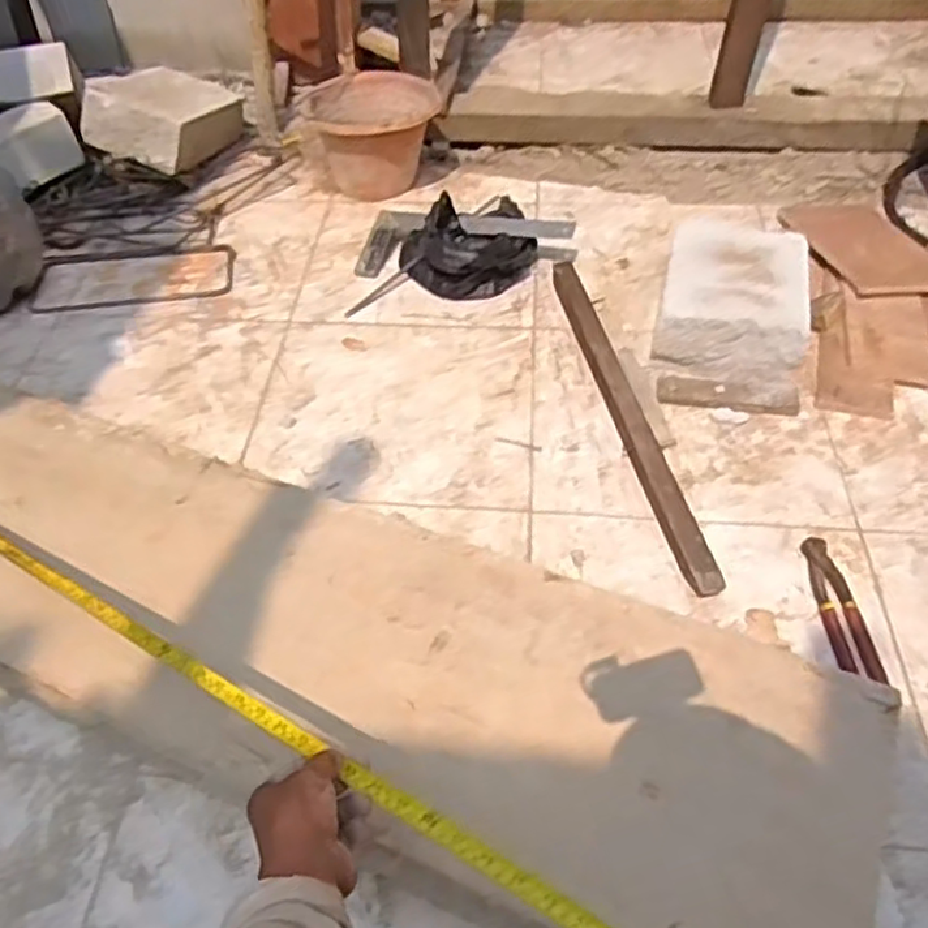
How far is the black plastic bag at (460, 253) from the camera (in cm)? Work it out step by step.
Opposite edges: (400, 248), (537, 248)
True size ≈ 23.0 cm
Size in pixels = 537 - 400 = 137 px
Focal length ≈ 860 px
Depth = focal length * true size / size in pixels = 860 * 23.0 / 137 = 144.4 cm
